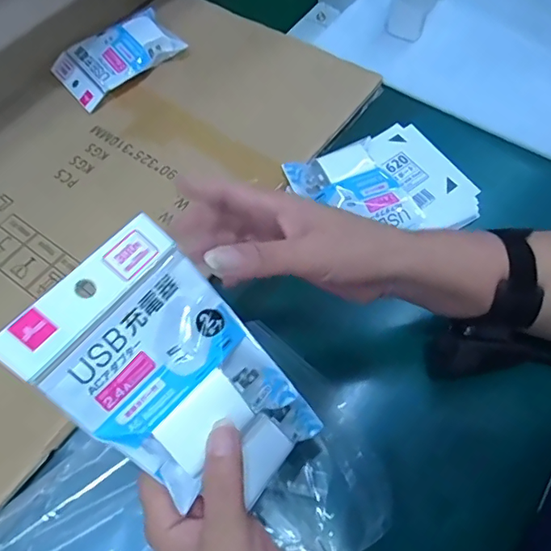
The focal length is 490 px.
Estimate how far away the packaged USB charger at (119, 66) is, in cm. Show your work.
Endpoints: (67, 89), (161, 25)
Physical size ≈ 12.8 cm
Apparent size = √((161 − 67)² + (89 − 25)²) = 114 px
Depth = focal length × physical size / apparent size = 490 × 12.8 / 114 = 55.0 cm
